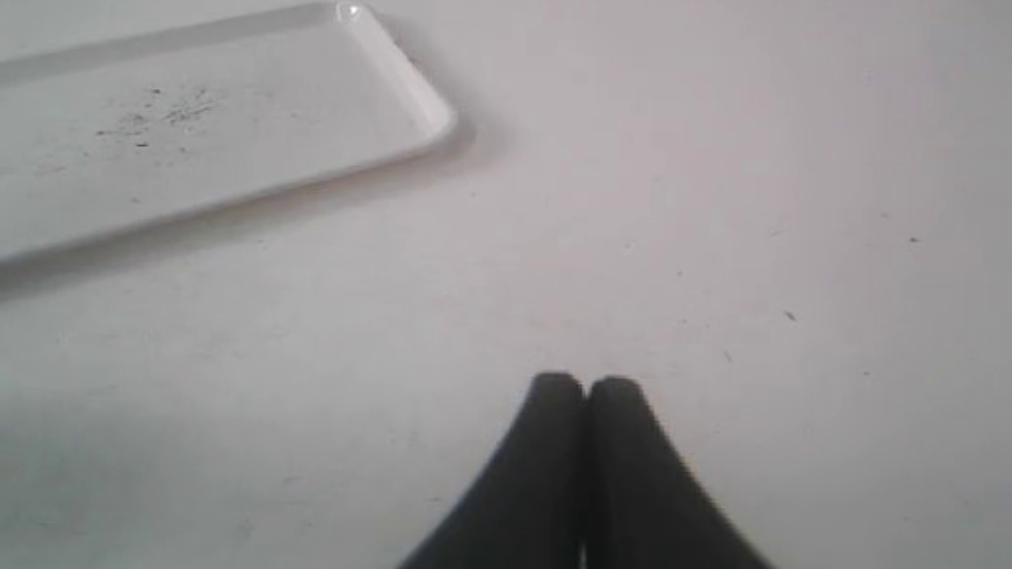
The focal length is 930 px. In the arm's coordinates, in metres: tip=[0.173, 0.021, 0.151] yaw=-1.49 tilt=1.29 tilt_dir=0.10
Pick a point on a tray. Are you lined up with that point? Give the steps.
Tray: at (113, 137)
Going straight down, the gripper lands: below the picture
Offset right in the picture: about -0.243 m
Offset up in the picture: about 0.324 m
Picture right, in the arm's axes = (cos(yaw), sin(yaw)) = (cos(-1.49), sin(-1.49)) = (0.081, -0.997)
Picture up, in the arm's axes = (-sin(yaw), cos(yaw)) = (0.997, 0.081)
Move = offset right * picture right + offset up * picture up = -0.243 * (0.081, -0.997) + 0.324 * (0.997, 0.081) = (0.303, 0.269) m
New position = tip + move = (0.173, 0.021) + (0.303, 0.269) = (0.476, 0.290) m
Length of the move = sqrt(0.303^2 + 0.269^2) = 0.405 m
Lined up (within 0.02 m)? 0.405 >= 0.02, so no
